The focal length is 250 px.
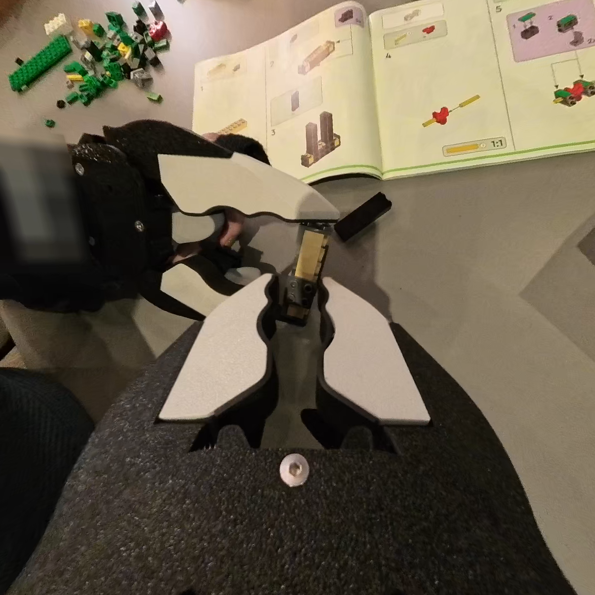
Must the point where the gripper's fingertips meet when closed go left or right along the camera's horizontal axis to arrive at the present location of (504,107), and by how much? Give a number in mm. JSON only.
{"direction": "right", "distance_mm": 171}

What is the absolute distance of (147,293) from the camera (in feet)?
0.531

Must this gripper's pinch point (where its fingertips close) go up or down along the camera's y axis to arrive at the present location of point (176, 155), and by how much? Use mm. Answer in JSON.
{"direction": "up", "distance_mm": 58}

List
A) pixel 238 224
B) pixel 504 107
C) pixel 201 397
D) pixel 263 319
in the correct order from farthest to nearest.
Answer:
pixel 504 107 > pixel 238 224 > pixel 263 319 > pixel 201 397

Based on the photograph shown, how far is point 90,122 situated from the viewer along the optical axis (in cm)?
30.3

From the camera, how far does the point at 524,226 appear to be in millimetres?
192

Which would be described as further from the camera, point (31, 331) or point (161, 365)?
point (31, 331)

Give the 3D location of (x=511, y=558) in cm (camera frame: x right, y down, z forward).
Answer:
(3.4, 4.1, 4.0)

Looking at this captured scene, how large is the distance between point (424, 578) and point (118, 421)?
0.225 feet

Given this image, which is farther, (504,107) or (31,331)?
(31,331)

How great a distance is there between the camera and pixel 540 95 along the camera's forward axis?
202mm

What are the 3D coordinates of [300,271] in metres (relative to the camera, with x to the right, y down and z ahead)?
(0.001, -0.013, 0.128)

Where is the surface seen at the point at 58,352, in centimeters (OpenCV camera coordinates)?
(-25.0, 5.8, 26.2)

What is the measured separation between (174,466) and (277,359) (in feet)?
0.550

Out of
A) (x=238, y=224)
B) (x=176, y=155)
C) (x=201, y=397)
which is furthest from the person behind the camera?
(x=238, y=224)

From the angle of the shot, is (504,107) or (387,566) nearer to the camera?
(387,566)

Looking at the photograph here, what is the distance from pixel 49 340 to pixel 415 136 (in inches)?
16.35

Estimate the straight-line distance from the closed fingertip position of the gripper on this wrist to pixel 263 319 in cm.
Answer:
5.2

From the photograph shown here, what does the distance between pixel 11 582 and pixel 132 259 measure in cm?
21.3

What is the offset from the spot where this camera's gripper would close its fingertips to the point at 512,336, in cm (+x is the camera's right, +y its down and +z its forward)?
(15.8, 3.8, 4.0)

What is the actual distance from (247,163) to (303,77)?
19.8cm

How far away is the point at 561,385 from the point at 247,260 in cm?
25.8

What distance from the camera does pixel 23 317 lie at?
0.913 feet

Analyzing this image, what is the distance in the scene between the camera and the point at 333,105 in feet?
0.728

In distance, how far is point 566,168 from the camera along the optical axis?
19.3cm

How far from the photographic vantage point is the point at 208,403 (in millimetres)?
66

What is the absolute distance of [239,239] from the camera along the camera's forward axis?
0.241m
